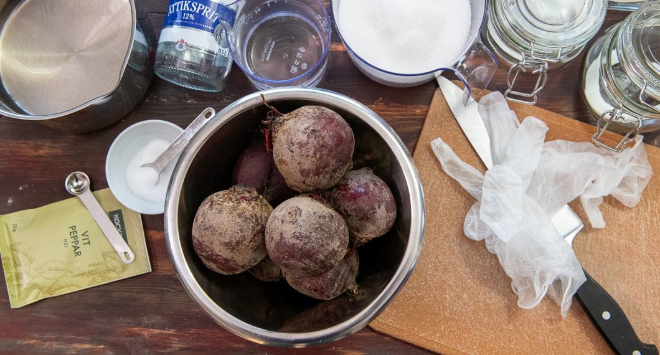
**Question:** between the raw beetroot at (231,230) and the small white dish which is further from camera
**Answer:** The small white dish.

**Question:** Quick one: is the raw beetroot at (231,230) under 0.03 metres wide? Write 1 for yes and 0 for no.
**Answer:** 0

**Question:** I'm about to grab the small white dish. How wide is it?
**Answer:** 0.099 metres.

